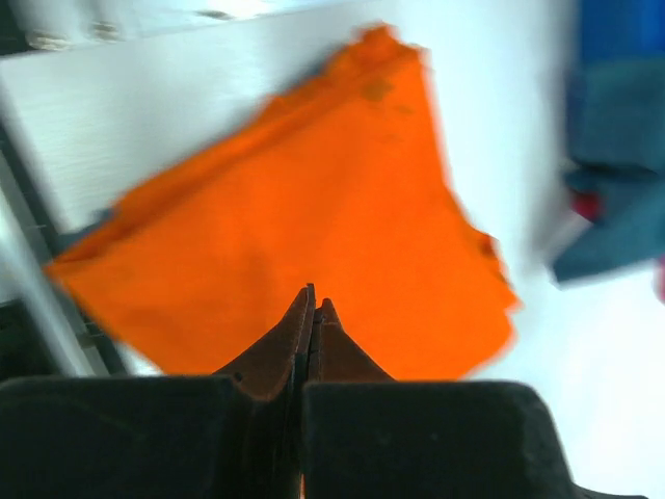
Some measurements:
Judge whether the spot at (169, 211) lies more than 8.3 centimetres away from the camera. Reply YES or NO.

YES

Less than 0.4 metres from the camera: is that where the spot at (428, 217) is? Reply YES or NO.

YES

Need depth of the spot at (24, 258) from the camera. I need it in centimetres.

approximately 23.9 centimetres

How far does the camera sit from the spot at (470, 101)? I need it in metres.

approximately 0.296 metres

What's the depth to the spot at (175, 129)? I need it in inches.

approximately 9.5 inches

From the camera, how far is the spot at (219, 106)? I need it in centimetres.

approximately 24.6 centimetres

